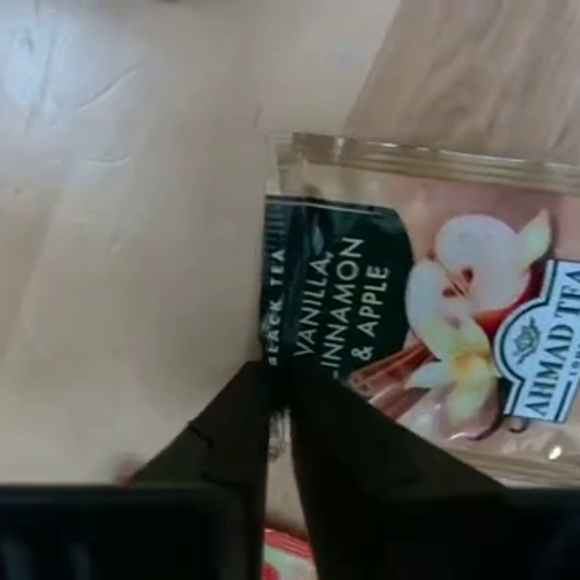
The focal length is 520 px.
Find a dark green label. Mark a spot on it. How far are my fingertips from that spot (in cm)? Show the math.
Where the fingertips would meet: at (282, 385), depth: about 11.0 cm
Dark green label: at (335, 244), depth: about 9.6 cm
Ahead = object depth - fingertip depth = 9.6 - 11.0 = -1.4 cm
Right of the fingertips: about 0.9 cm
Down from the fingertips: about -2.8 cm
Total distance = sqrt(ahead^2 + right^2 + down^2) = sqrt((-1.4)^2 + 0.9^2 + (-2.8)^2) = 3.3 cm
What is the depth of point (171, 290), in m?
0.10
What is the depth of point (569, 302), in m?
0.10
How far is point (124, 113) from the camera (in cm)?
8.7
